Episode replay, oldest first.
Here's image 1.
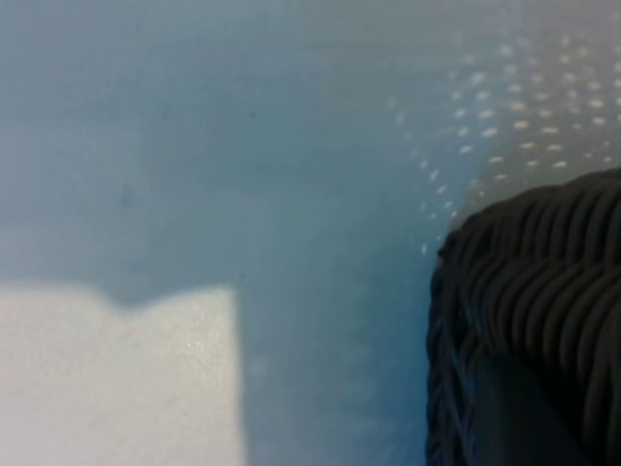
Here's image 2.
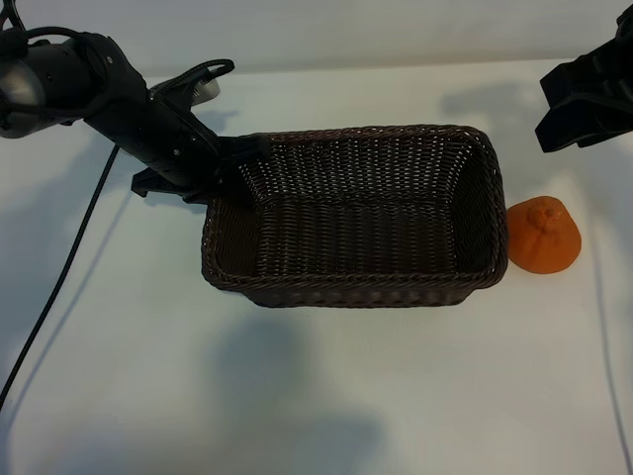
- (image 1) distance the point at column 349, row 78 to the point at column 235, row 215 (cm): 4
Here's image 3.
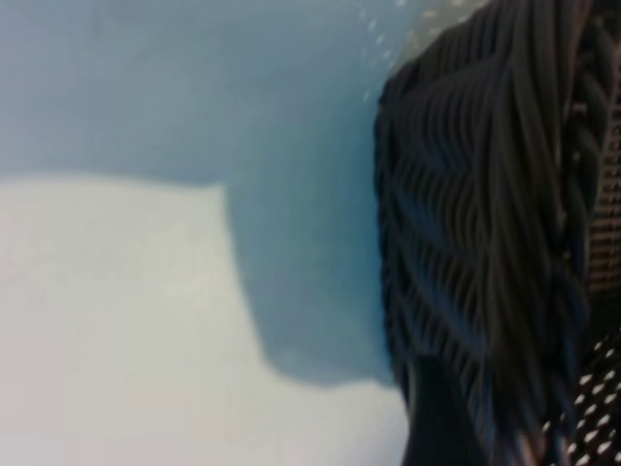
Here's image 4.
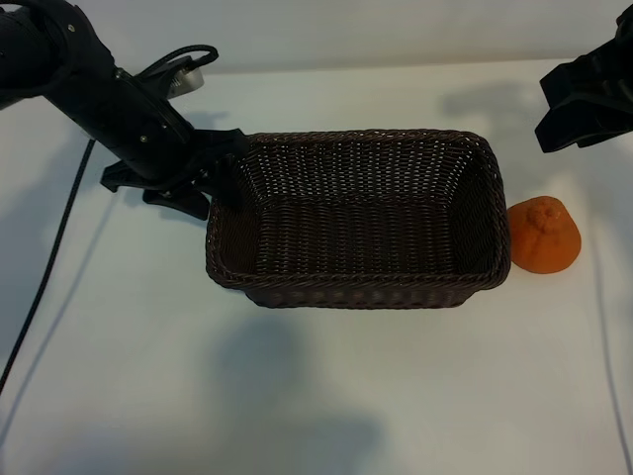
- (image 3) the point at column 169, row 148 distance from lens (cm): 14
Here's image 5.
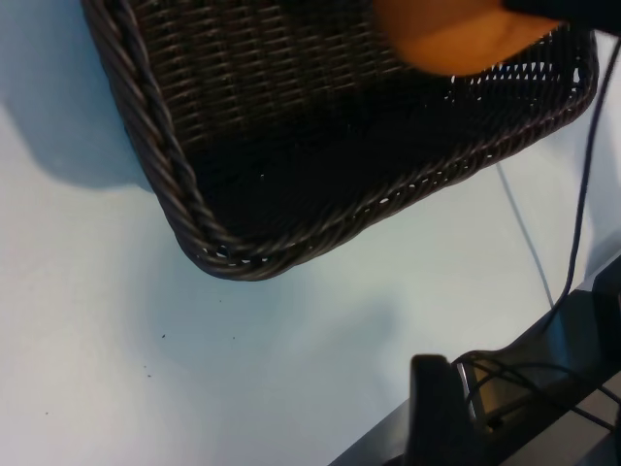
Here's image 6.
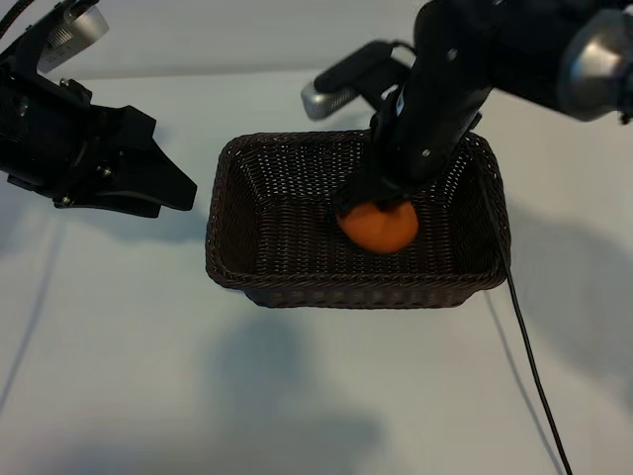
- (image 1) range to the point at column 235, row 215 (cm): 11
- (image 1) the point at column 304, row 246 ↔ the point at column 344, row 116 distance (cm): 3
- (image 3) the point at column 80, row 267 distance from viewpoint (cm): 14
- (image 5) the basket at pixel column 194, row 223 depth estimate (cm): 19
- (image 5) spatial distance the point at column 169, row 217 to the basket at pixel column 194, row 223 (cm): 1
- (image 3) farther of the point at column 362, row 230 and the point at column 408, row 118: point at column 362, row 230
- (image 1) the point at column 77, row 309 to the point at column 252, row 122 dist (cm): 5
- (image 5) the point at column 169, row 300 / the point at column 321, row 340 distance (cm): 11
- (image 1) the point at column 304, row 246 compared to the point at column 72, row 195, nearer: point at column 72, row 195
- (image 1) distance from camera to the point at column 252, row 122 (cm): 11
